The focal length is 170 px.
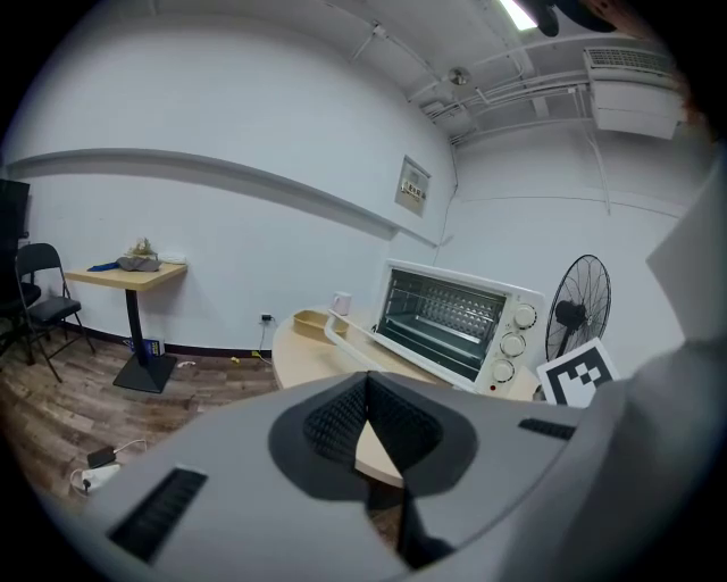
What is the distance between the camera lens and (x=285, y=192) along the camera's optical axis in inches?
44.64

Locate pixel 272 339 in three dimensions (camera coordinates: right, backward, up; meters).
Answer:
(-0.786, -1.330, -0.412)

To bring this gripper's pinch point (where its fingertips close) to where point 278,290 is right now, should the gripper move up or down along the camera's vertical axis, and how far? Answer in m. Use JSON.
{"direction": "up", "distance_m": 0.059}

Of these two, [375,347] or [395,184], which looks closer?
[375,347]

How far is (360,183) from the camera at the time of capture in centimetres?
128.9

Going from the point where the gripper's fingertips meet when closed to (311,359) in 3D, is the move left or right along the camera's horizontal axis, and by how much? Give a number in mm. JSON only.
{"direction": "left", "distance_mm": 127}

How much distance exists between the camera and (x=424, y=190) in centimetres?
170.6

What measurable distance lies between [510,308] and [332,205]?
143.1cm

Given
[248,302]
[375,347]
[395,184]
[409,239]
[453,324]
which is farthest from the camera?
[409,239]

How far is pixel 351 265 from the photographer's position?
1.579m

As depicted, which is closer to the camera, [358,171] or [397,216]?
[358,171]

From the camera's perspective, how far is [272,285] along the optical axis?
4.090 ft

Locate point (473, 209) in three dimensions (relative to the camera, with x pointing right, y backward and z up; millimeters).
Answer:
(1280, -1701, 959)

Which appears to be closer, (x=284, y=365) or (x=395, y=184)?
(x=284, y=365)

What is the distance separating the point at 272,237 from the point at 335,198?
0.579 metres

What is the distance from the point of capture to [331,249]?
4.734 ft

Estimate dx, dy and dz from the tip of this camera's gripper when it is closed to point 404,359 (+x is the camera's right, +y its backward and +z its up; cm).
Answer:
(10.9, -35.6, -14.5)

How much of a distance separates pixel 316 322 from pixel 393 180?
1529mm

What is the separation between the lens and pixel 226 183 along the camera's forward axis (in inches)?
34.93

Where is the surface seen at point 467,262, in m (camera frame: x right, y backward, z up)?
(1.141, -1.711, 0.323)

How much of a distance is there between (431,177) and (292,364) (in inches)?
87.02

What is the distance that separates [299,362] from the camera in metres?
0.342

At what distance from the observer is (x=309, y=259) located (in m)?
1.365

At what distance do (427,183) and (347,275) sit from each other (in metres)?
1.414

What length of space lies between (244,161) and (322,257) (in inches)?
36.04

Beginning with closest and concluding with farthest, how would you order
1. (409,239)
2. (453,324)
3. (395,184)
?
(453,324)
(395,184)
(409,239)

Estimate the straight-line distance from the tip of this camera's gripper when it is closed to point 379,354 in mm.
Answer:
382
